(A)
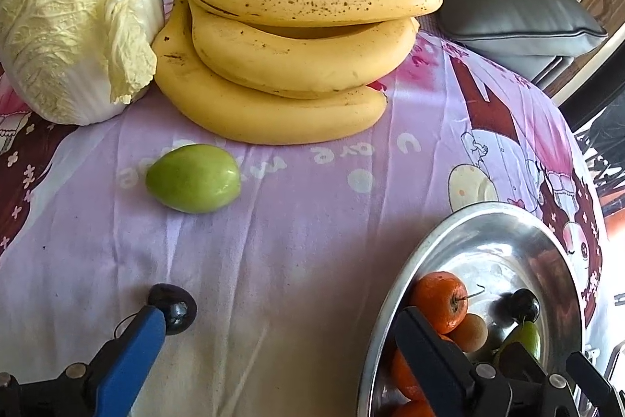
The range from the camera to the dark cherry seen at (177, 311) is 5in.
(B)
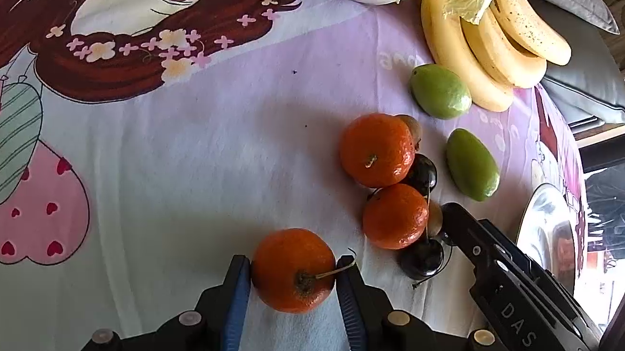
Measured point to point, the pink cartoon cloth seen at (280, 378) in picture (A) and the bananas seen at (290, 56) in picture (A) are 7in apart.
